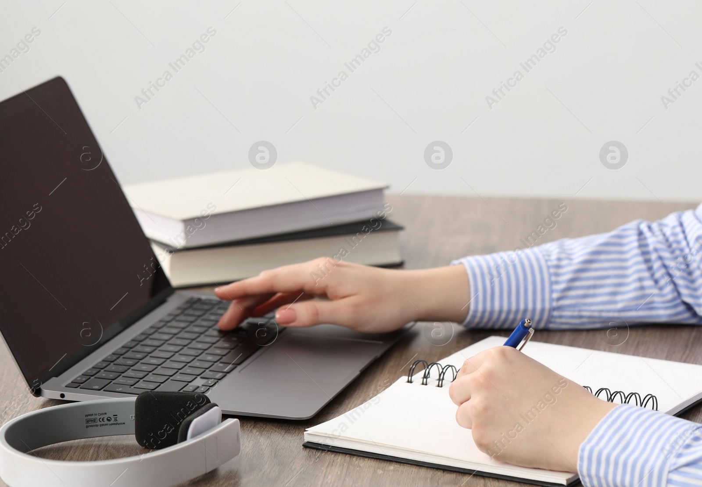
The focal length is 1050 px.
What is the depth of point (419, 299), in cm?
76.5
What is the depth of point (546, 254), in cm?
81.3
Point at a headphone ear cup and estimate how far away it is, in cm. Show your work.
Position in the image: (163, 416)
Edges: (135, 435), (198, 392)
Apparent size = √((198 - 135)² + (435 - 392)²) = 76 px
Real size ≈ 4.3 cm
Depth = focal length × real size / apparent size = 1050 × 4.3 / 76 = 59.4 cm
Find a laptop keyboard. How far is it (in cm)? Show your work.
Position in the image: (179, 352)
Edges: (65, 386), (273, 322)
Apparent size = √((273 - 65)² + (386 - 322)²) = 218 px
Real size ≈ 14.7 cm
Depth = focal length × real size / apparent size = 1050 × 14.7 / 218 = 70.8 cm
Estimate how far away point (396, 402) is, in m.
0.63
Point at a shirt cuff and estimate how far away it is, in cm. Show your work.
Position in the image: (507, 289)
Edges: (470, 291), (550, 285)
Apparent size = √((550 - 470)² + (291 - 285)²) = 80 px
Real size ≈ 6.0 cm
Depth = focal length × real size / apparent size = 1050 × 6.0 / 80 = 78.8 cm
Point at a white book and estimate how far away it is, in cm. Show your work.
Position in the image: (252, 202)
Edges: (134, 211), (382, 192)
Apparent size = √((382 - 134)² + (211 - 192)²) = 249 px
Real size ≈ 20.9 cm
Depth = focal length × real size / apparent size = 1050 × 20.9 / 249 = 88.1 cm
